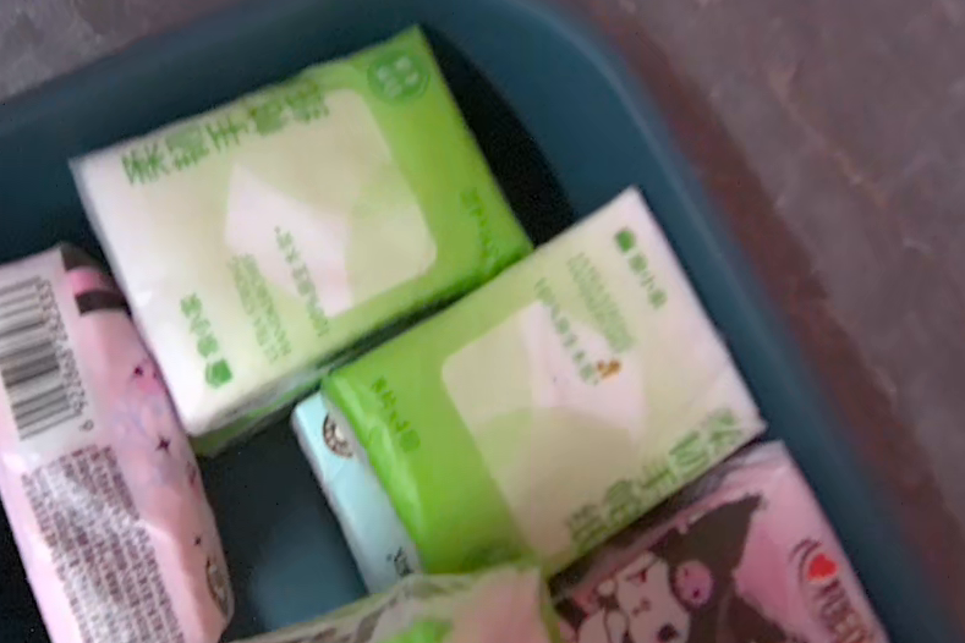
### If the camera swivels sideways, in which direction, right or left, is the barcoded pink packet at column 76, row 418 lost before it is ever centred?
right

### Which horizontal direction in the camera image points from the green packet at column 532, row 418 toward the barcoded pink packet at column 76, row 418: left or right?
left

